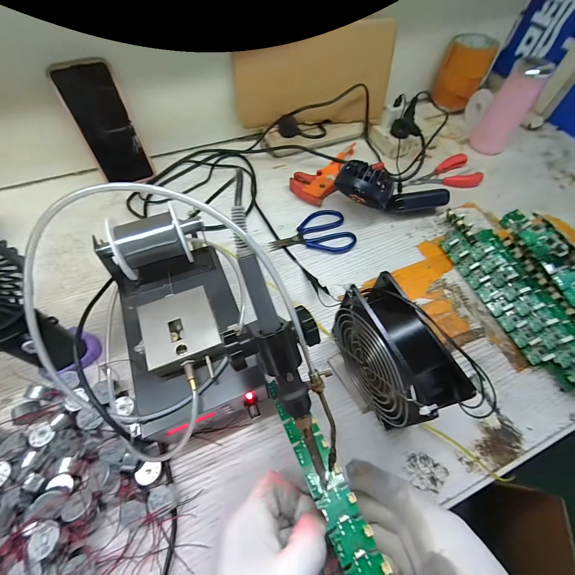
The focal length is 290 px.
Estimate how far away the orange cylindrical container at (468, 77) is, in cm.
60.6
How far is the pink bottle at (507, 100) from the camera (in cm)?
51.8
